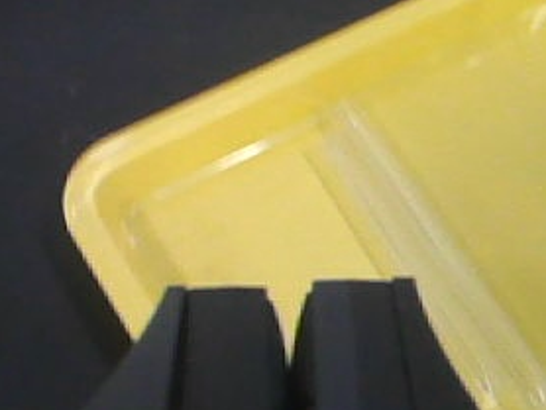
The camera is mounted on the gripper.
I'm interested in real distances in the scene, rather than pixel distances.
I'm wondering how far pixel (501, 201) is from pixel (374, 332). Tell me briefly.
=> Approximately 15.3 inches.
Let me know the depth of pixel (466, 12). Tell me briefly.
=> It's about 20.5 inches away.
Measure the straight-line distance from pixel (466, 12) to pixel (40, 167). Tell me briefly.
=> About 9.5 inches.
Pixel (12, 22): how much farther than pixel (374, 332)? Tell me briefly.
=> My estimate is 17.0 inches.
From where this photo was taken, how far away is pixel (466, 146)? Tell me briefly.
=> Roughly 19.7 inches.
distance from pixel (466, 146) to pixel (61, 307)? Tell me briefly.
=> It's about 8.6 inches.
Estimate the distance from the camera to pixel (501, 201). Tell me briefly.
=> Somewhere near 19.0 inches.
